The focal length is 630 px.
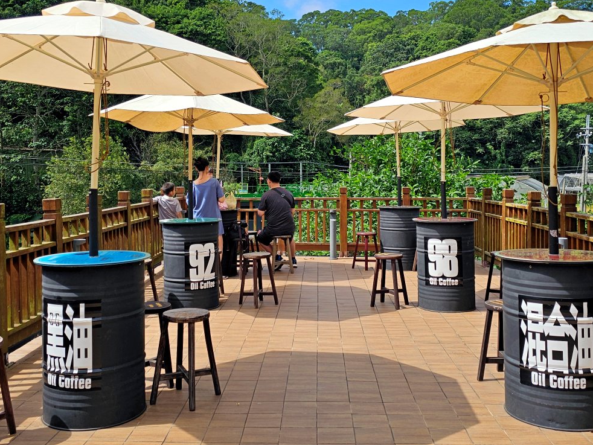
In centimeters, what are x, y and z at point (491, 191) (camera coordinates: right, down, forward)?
(332, -55, 1079)

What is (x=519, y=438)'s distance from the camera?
3.85 m

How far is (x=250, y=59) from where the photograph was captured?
44.8 m

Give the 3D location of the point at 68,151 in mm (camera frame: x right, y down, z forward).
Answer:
(-10929, -3404, 29909)

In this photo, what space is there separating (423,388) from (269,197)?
5125mm

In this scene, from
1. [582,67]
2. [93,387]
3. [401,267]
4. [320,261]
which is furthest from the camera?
[320,261]

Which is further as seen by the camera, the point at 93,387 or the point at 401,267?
the point at 401,267

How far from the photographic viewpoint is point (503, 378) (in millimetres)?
5007

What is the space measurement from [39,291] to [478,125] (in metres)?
47.5

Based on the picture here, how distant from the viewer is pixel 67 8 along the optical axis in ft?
14.4

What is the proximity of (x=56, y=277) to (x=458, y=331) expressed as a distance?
13.8 feet

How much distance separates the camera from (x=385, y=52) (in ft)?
183

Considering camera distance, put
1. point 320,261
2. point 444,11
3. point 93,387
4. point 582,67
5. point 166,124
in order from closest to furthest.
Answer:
point 93,387, point 582,67, point 166,124, point 320,261, point 444,11

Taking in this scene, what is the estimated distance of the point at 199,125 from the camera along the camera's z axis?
930 centimetres

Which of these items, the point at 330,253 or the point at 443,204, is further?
the point at 330,253

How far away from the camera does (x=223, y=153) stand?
128 feet

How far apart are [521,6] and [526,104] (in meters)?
63.2

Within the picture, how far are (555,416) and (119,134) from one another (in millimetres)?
35761

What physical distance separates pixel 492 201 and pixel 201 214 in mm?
5024

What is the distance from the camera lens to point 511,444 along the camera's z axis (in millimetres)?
3758

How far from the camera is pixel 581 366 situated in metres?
3.88

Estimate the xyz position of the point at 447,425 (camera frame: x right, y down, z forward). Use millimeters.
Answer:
(937, 1248, 4044)
